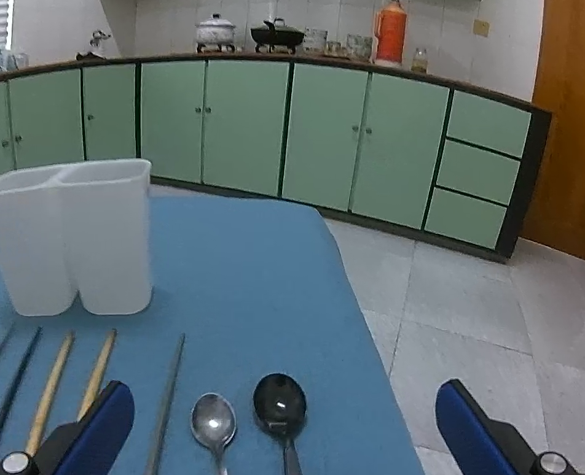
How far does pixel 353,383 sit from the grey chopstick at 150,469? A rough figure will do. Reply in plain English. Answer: The 3D distance between the grey chopstick at 150,469 and pixel 353,383 comes to 16 cm.
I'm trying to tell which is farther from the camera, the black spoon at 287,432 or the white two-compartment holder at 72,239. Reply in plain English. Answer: Given the black spoon at 287,432 and the white two-compartment holder at 72,239, the farther one from the lens is the white two-compartment holder.
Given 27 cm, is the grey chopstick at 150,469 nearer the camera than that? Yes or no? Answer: yes
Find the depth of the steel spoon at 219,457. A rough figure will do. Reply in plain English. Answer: In this image, the depth of the steel spoon at 219,457 is roughly 19 cm.
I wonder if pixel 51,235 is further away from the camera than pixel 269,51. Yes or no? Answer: no
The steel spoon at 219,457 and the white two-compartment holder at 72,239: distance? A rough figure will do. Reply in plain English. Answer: The actual distance between the steel spoon at 219,457 and the white two-compartment holder at 72,239 is close to 20 cm.
